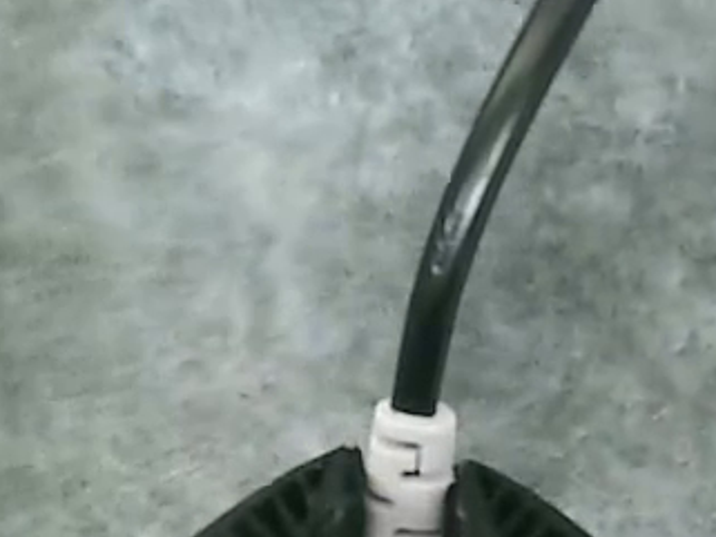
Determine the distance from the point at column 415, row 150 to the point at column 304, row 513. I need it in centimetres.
approx. 5.2 centimetres
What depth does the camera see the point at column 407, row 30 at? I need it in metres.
approx. 0.137 metres
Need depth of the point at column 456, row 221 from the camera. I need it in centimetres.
approx. 10.9 centimetres
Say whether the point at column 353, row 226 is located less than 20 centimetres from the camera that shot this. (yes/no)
yes
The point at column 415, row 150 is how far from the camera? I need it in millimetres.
approx. 139 millimetres
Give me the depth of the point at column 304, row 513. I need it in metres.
approx. 0.115 metres
